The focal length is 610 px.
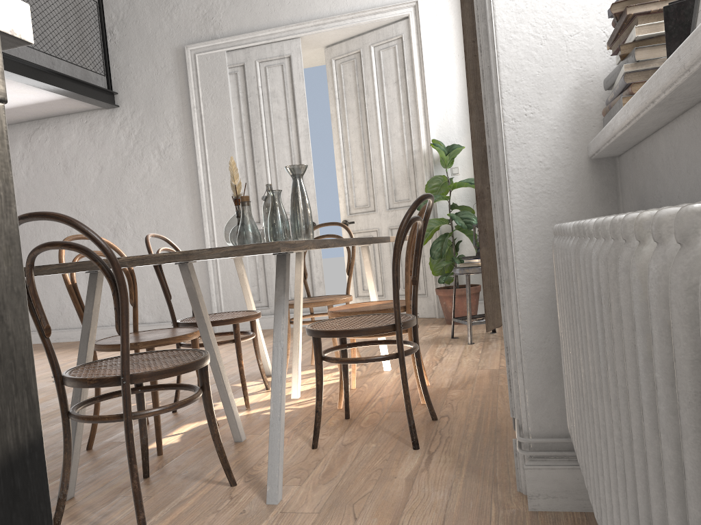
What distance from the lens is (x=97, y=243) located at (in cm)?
158

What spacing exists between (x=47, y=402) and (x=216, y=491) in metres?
2.13

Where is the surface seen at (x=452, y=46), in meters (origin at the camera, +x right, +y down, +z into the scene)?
(0.93, -2.02, 5.51)

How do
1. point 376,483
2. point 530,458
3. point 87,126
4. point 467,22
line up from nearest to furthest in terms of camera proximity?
point 530,458 < point 376,483 < point 467,22 < point 87,126

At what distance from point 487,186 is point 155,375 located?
1303 millimetres

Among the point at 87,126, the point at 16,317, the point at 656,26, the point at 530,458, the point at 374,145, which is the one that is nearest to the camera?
the point at 16,317

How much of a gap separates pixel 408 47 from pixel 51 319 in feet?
15.8

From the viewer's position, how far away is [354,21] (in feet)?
18.8

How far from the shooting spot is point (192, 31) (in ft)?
20.2

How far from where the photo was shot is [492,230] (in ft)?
7.24

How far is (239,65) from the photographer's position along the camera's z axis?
239 inches

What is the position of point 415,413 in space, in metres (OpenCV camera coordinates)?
(0.28, 0.63, 2.63)

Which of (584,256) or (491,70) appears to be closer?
(584,256)

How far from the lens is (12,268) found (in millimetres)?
410

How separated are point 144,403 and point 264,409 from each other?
36.1 inches

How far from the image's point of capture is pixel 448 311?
5163 millimetres

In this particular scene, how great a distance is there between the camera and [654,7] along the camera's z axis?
1.20 m

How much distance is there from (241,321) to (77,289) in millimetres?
793

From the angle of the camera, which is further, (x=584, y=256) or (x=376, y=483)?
(x=376, y=483)

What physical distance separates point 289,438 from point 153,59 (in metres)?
5.10

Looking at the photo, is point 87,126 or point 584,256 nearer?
point 584,256

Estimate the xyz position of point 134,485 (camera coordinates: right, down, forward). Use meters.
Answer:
(-0.60, 0.60, 1.67)

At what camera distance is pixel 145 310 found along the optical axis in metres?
6.47
